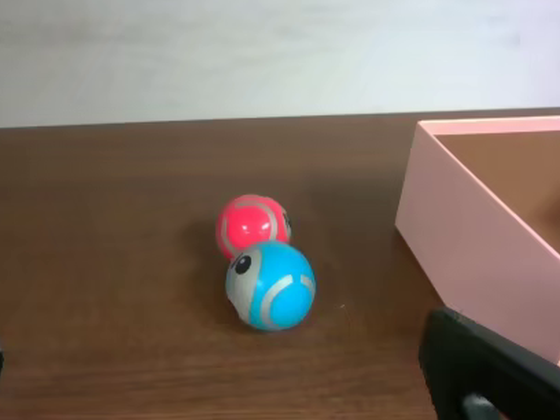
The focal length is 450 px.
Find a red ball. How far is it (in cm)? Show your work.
Location: (253, 221)
Endpoints: (216, 232), (285, 212)
Span in the image = √((285 - 216)² + (232 - 212)²) = 72 px
Physical span ≈ 5.5 cm
Depth = focal length × physical span / span in the image = 450 × 5.5 / 72 = 34.4 cm
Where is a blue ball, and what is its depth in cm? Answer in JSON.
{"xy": [271, 287], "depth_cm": 27.4}
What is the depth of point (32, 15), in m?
0.555
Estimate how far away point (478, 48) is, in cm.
59.0
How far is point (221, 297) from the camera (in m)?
0.334
